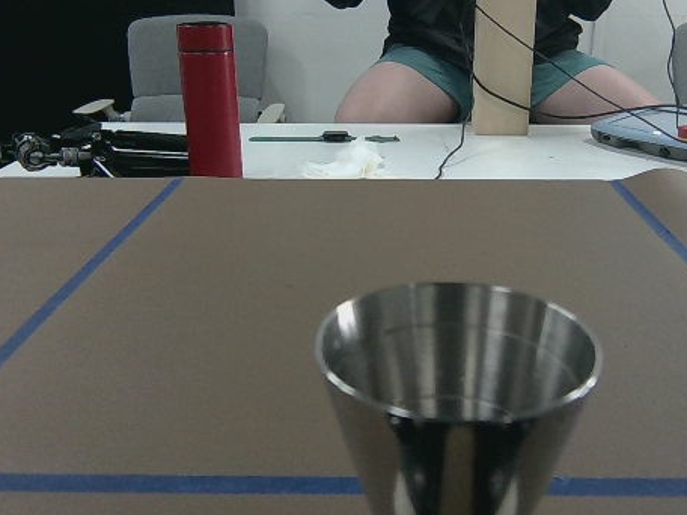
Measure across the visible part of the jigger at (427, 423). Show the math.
Real size ≈ 3.7 cm
Edges: (339, 423), (573, 423)
Size in the image = 573 − 339 = 234 px
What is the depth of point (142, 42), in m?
2.200
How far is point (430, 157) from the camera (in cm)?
111.6
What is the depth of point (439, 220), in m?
0.553
